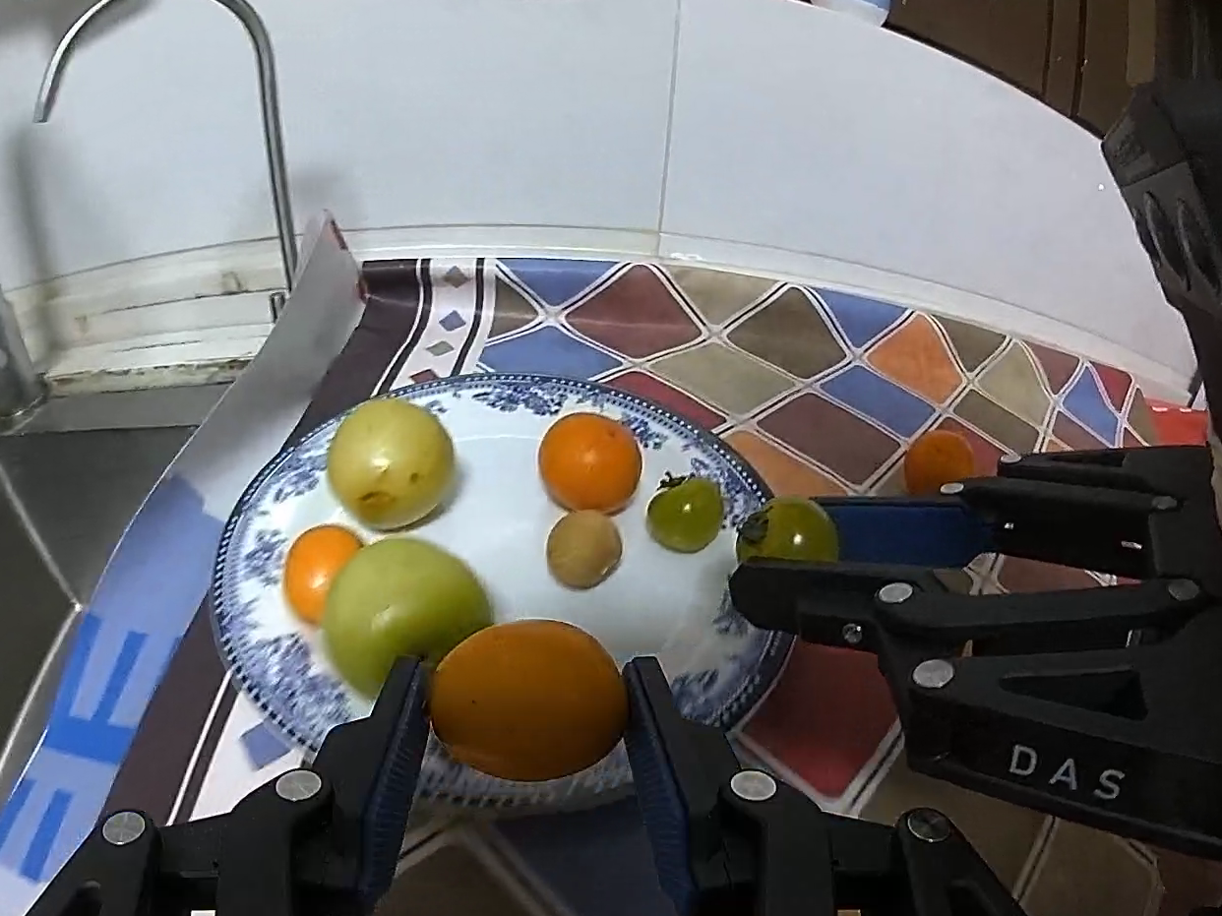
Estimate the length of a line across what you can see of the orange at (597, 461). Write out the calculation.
Actual span ≈ 4.0 cm
Endpoints: (538, 459), (641, 464)
Apparent span = sqrt((641 - 538)^2 + (464 - 459)^2) = 103 px
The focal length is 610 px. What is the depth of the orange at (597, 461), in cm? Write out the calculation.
Distance from the camera = focal length * actual span / apparent span = 610 * 4.0 / 103 = 23.7 cm
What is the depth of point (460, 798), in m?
0.14
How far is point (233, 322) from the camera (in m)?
0.39
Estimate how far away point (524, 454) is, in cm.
26.9
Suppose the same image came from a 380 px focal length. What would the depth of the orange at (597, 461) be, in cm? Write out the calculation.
Distance from the camera = focal length * actual span / apparent span = 380 * 4.0 / 103 = 14.8 cm
